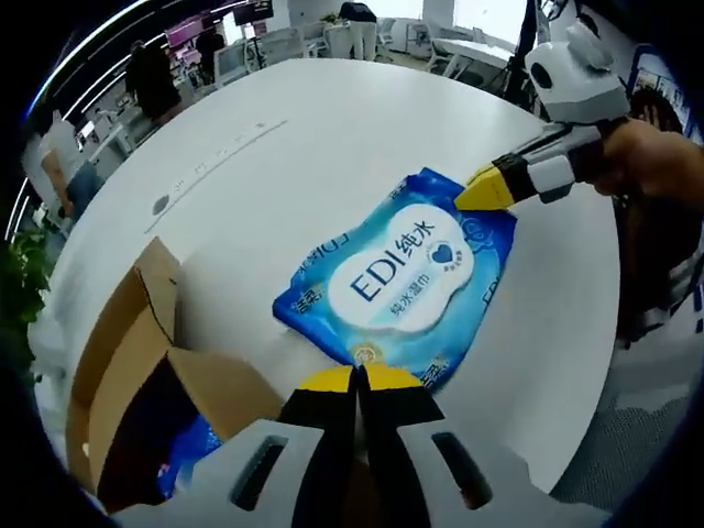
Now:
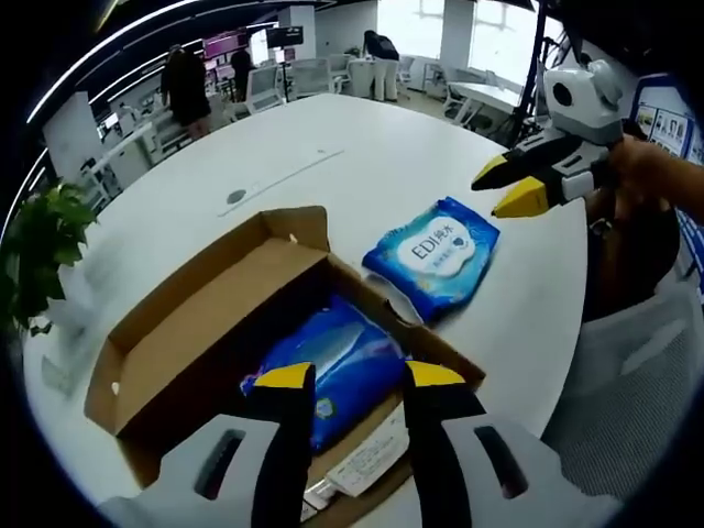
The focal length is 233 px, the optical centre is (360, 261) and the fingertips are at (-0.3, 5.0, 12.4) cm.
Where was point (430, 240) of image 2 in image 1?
[388, 258]
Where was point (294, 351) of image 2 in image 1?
[192, 452]
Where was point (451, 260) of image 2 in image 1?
[427, 295]
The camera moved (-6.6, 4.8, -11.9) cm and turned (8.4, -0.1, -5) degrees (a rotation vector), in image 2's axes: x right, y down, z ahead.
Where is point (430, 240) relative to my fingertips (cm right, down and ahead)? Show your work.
Same point in image 1: (388, 258)
Lens distortion: small
Without the rotation = (388, 258) rotated by (-8.4, 0.1, 5) degrees = (387, 295)
Disparity in y = 295 - 240 = 55 px
Pixels from centre = 295 - 261 = 34 px
Depth = (focal length × move down - pixels from centre × move ahead) / disparity = (233 × 4.8 - 34 × (-11.9)) / 55 = (1118.4 - (-404.6)) / 55 = 1523 / 55 = 27.7 cm
Right of the camera ≈ 8.6 cm
Down from the camera ≈ -2.6 cm
From the fingertips = (right, down, depth) - fingertips = (8.6, -2.6, 27.7) - (-0.3, 5.0, 12.4) = (8.9, -7.6, 15.3) cm
If I closed now, would that point be between the fingertips? no
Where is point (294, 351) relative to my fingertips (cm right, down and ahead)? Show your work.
Same point in image 1: (192, 452)
Lens distortion: too large to triangulate
Estimated depth ≈ 16.6 cm
Right of the camera ≈ -5.1 cm
Down from the camera ≈ 6.9 cm
From the fingertips = (right, down, depth) - fingertips = (-5.1, 6.9, 16.6) - (-0.3, 5.0, 12.4) = (-4.8, 1.9, 4.2) cm
If I closed now, would that point be between the fingertips? no
